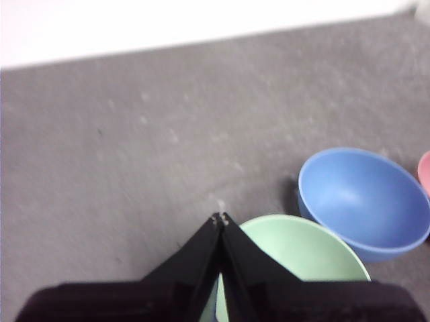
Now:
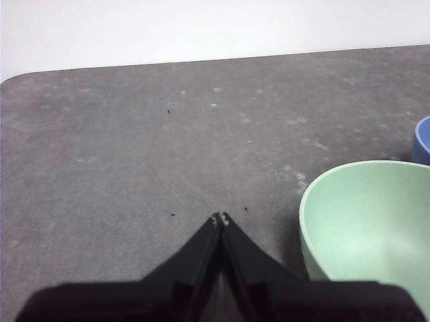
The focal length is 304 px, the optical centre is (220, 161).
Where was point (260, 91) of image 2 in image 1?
[187, 97]
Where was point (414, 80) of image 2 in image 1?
[321, 75]
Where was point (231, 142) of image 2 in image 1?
[163, 169]
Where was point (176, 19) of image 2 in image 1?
[92, 13]
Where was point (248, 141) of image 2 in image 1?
[178, 167]
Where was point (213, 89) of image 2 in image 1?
[142, 97]
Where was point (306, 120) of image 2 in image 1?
[227, 135]
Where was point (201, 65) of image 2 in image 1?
[126, 59]
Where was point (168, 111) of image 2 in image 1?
[99, 132]
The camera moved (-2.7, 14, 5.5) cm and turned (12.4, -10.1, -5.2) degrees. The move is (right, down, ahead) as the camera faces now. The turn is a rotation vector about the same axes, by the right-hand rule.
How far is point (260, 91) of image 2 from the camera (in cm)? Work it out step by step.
In image 1: (187, 97)
Lens distortion: small
Without the rotation = (187, 97) rotated by (-12.4, 10.1, 5.2) degrees = (244, 164)
Parallax in y = 164 - 91 = 73 px
Pixels from centre = 164 - 161 = 3 px
Depth = (focal length · move down - pixels from centre · move ahead) / parallax = (304 · 14 - 3 · 5.5) / 73 = (4256 - 16.5) / 73 = 4239.5 / 73 = 58.1 cm
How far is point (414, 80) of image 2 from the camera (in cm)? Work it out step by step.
In image 1: (321, 75)
Lens distortion: small
Without the rotation = (321, 75) rotated by (-12.4, 10.1, 5.2) degrees = (385, 151)
Parallax in y = 151 - 80 = 71 px
Pixels from centre = 151 - 161 = -10 px
Depth = (focal length · move down - pixels from centre · move ahead) / parallax = (304 · 14 - (-10) · 5.5) / 71 = (4256 - (-55)) / 71 = 4311 / 71 = 60.7 cm
